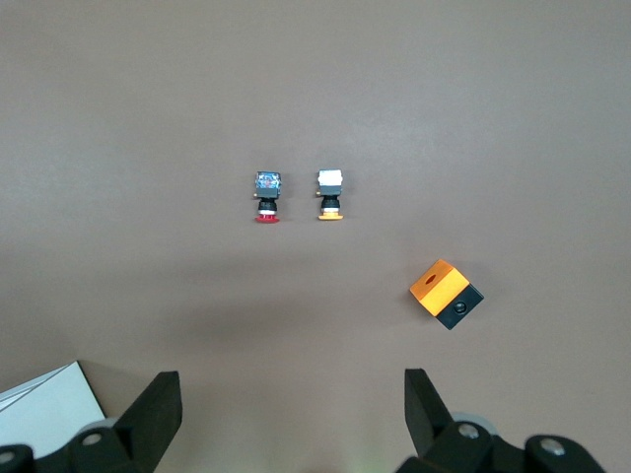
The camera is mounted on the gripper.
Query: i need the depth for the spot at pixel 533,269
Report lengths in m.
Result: about 0.620 m
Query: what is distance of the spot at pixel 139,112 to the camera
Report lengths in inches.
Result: about 23.8 in
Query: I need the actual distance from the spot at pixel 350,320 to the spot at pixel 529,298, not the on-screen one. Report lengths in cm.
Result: about 29.9 cm
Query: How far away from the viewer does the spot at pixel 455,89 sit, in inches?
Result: about 23.1 in
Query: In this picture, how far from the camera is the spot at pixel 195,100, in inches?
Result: about 23.6 in
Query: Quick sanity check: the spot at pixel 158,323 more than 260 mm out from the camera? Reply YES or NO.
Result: YES
